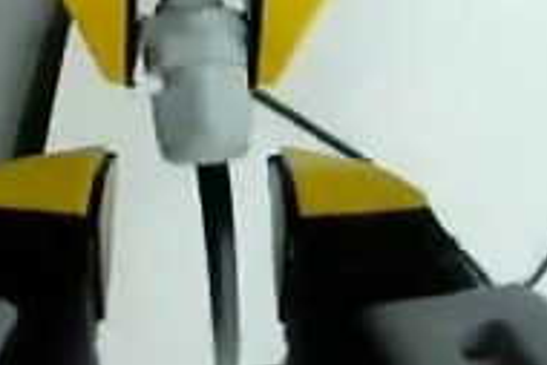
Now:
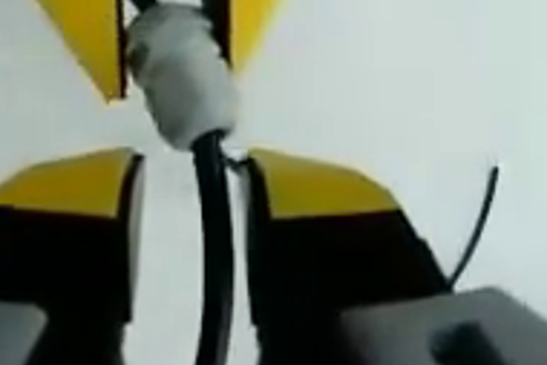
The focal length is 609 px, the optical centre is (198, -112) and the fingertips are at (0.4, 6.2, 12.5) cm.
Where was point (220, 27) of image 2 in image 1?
[252, 12]
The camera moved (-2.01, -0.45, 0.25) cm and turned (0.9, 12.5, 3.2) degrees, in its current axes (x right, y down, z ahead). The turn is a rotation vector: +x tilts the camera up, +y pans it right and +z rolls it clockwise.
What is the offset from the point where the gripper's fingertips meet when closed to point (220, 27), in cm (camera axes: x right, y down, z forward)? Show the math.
Same point in image 1: (252, 12)
Lens distortion: small
With the camera's turn undone = (252, 12) rotated by (-0.9, -12.5, -3.2) degrees = (126, 23)
Disparity in x = 126 − 220 = -94 px
Pixels from centre = 126 − 198 = -72 px
Depth = (focal length × move right − pixels from centre × move ahead) ÷ disparity = (609 × (-2.01) − (-72) × 0.25) ÷ (-94) = (-1224.09 − (-18)) ÷ (-94) = -1206.09 ÷ (-94) = 12.8 cm
Right of the camera = (x − centre x) × depth ÷ focal length = (220 − 198) × 12.8 ÷ 609 = 0.5 cm
Down from the camera = (y − centre y) × depth ÷ focal length = (27 − (-112)) × 12.8 ÷ 609 = 2.9 cm
From the fingertips = (right, down, depth) − fingertips = (0.5, 2.9, 12.8) − (0.4, 6.2, 12.5) = (0.1, -3.3, 0.3) cm
Between the fingers? no
